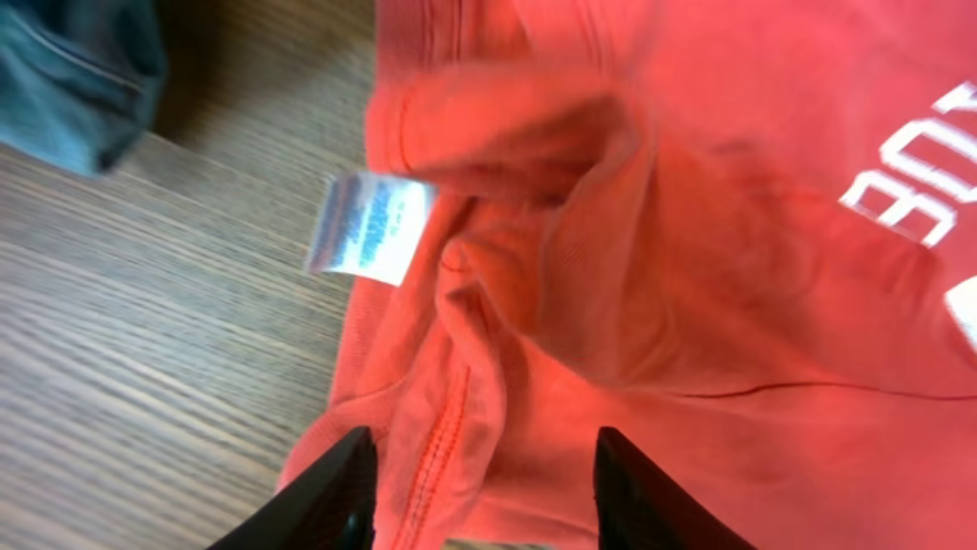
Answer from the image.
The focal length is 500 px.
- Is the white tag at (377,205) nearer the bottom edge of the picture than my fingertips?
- No.
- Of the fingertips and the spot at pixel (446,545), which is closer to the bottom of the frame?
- The spot at pixel (446,545) is nearer the bottom of the frame than the fingertips.
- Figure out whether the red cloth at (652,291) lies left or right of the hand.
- From what I can see, right.
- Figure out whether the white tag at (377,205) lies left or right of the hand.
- From what I can see, left.
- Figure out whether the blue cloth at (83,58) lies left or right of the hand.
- From what I can see, left.
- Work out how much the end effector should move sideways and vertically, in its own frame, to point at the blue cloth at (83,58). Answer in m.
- You'd move 0.093 meters to the left and 0.068 meters up.
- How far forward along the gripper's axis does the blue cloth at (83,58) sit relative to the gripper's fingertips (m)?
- About 0.052 meters, forward only.
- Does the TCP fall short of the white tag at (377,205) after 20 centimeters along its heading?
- No
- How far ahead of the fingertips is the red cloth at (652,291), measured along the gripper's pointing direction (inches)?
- 2.9 inches along the approach axis.
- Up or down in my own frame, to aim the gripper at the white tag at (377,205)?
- In the gripper's frame, the vertical direction toward the white tag at (377,205) is up.
